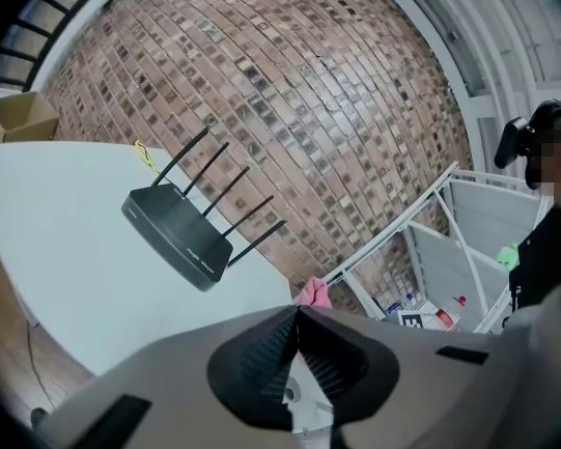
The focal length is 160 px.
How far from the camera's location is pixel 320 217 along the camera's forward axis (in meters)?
0.694

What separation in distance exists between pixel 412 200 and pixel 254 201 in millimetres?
860

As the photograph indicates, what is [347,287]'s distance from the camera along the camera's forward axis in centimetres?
85.3

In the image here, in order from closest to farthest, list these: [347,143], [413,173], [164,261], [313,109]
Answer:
[164,261] < [313,109] < [347,143] < [413,173]

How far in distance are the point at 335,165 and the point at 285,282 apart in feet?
1.925

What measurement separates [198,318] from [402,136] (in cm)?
105.2

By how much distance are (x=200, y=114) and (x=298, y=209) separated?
0.565 meters

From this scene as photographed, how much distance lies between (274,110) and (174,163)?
0.429 metres

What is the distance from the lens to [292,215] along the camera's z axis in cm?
68.0

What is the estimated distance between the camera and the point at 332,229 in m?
0.719

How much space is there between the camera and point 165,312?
0.210m

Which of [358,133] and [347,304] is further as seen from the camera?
[347,304]

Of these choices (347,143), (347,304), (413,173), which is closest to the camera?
(347,143)

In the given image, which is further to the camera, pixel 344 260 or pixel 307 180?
pixel 344 260

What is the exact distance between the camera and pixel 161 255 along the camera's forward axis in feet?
0.899

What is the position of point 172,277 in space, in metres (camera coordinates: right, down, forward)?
(-0.211, 0.102, 0.271)

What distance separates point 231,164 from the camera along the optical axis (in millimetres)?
593

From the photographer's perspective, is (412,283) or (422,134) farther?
(412,283)

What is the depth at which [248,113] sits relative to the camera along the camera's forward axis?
0.535 metres

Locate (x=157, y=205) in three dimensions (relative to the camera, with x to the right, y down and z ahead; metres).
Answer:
(-0.258, -0.038, 0.287)

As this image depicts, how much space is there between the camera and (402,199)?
702 mm

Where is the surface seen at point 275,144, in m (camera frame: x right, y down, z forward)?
(-0.025, -0.316, 0.583)

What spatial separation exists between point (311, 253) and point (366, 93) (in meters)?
0.812
